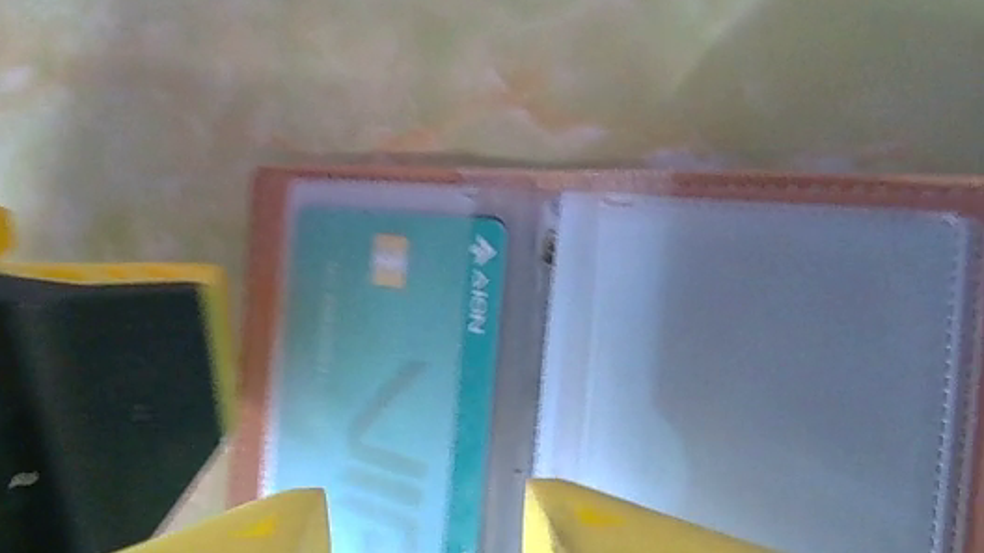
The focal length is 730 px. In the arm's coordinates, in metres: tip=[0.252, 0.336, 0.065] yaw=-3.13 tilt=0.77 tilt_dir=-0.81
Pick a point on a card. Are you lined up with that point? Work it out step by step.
Card: pixel (379, 399)
Going straight down, the gripper lands at: (581, 447)
Error right in the picture ≈ -0.042 m
Error up in the picture ≈ 0.008 m
Picture right, in the arm's axes = (cos(yaw), sin(yaw)) = (cos(-3.13), sin(-3.13)) = (-1.000, -0.012)
Picture up, in the arm's axes = (-sin(yaw), cos(yaw)) = (0.012, -1.000)
Move = error right * picture right + error up * picture up = -0.042 * (-1.000, -0.012) + 0.008 * (0.012, -1.000) = (0.042, -0.007) m
Target = tip + move = (0.252, 0.336) + (0.042, -0.007) = (0.294, 0.329) m
Distance to move = sqrt(0.042^2 + (-0.007)^2) = 0.043 m
Lined up (within 0.02 m)? 0.043 >= 0.02, so no
